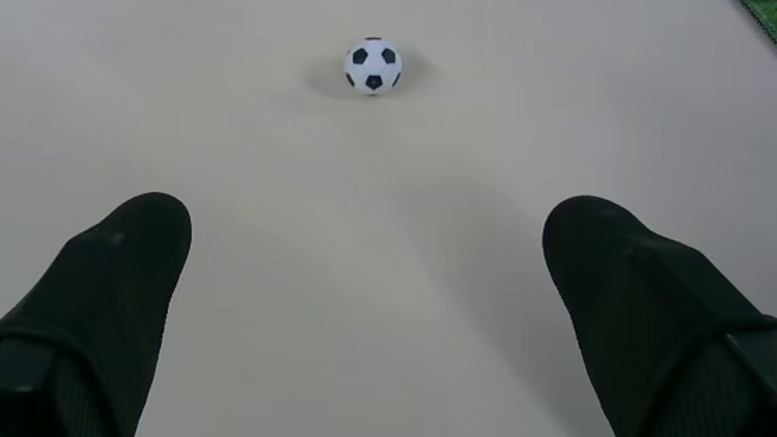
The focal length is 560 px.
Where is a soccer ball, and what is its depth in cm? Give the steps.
Location: (374, 67)
Opposite edges: (345, 66), (401, 66)
Span in pixels = 401 - 345 = 56 px
Real span: about 2.3 cm
Distance from the camera = focal length * real span / span in pixels = 560 * 2.3 / 56 = 23.0 cm
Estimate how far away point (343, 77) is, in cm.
22.9
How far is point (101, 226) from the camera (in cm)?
8.3
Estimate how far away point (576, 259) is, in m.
0.092
